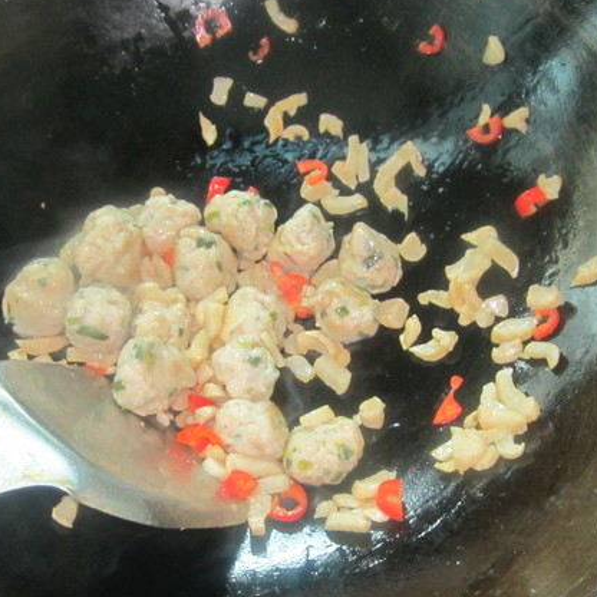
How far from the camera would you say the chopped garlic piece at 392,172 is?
around 46.7 cm
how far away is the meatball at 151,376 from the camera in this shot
around 41.8 cm
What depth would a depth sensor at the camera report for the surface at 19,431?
around 38.8 cm
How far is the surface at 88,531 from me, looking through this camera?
around 42.2 cm
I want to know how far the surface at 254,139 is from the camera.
around 47.5 cm
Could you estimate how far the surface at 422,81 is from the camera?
around 46.5 cm
